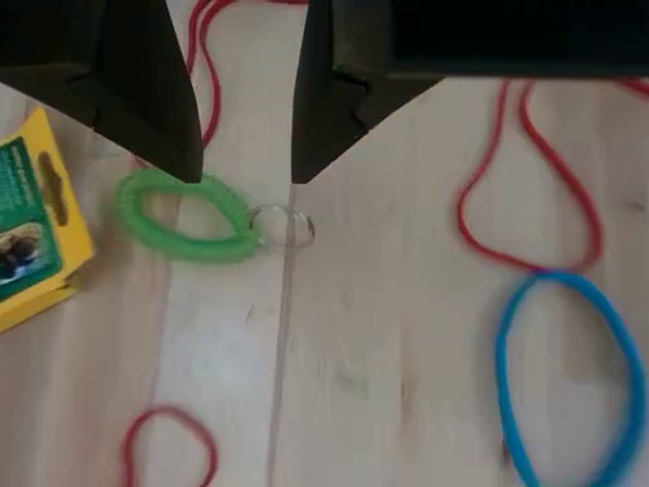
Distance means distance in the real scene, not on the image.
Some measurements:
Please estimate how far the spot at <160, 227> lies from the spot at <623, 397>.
17.0 cm
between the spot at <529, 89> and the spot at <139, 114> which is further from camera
the spot at <529, 89>
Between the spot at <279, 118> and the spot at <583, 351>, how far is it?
13.5 cm
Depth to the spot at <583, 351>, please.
15.1 cm
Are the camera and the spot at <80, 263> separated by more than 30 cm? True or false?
false
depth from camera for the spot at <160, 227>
16.8 cm
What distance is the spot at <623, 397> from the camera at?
14.7 cm
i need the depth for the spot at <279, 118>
17.4 cm
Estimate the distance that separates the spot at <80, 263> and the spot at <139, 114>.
10.7 cm
